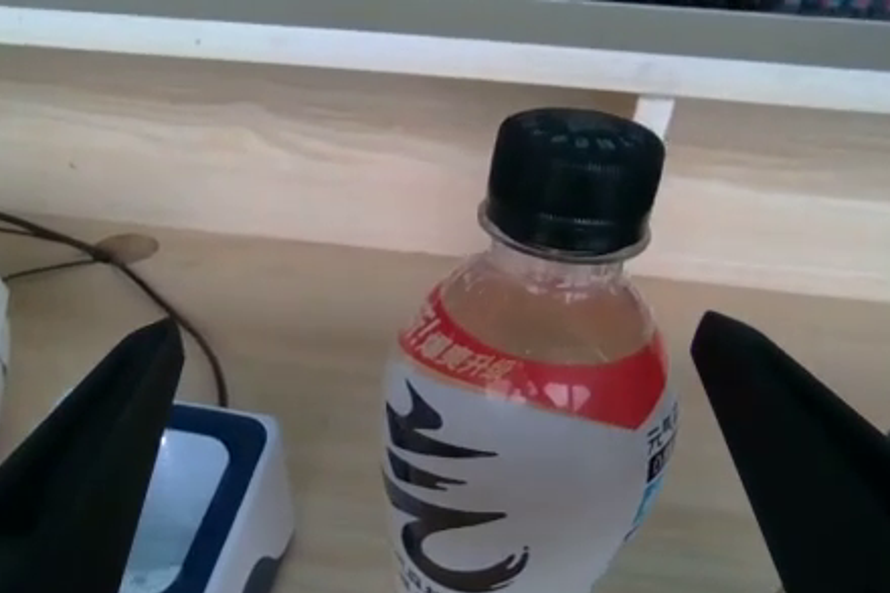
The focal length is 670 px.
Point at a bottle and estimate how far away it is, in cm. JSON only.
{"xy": [528, 413], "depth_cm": 12.2}
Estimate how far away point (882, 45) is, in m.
0.339
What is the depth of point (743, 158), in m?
0.442
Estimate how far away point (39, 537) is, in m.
0.075
